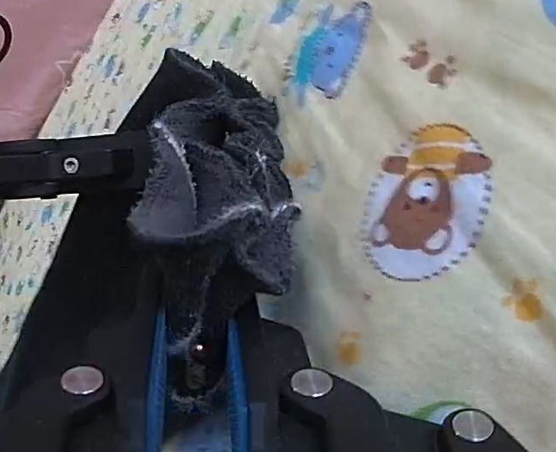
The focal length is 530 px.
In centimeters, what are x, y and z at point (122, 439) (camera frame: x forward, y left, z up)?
(7.4, 2.2, -3.4)

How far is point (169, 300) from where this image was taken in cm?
10.7

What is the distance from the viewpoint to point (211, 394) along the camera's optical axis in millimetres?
126

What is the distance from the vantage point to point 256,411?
0.083 m

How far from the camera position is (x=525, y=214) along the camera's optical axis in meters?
0.083

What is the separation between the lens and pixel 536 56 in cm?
8.5

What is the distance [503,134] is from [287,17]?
115mm

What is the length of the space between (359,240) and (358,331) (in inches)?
0.77

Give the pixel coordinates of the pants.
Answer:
(224, 169)

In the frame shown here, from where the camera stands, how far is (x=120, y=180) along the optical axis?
6.51 inches

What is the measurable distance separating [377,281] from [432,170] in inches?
0.96

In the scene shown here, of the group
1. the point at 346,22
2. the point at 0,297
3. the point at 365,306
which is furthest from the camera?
the point at 0,297

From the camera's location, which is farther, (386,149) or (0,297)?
(0,297)

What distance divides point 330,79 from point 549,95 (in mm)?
70

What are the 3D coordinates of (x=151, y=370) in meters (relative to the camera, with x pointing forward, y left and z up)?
(0.088, 0.021, -0.026)

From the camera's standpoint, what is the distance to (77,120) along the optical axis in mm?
593

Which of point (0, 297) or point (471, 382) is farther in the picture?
point (0, 297)

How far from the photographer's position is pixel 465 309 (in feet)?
0.289
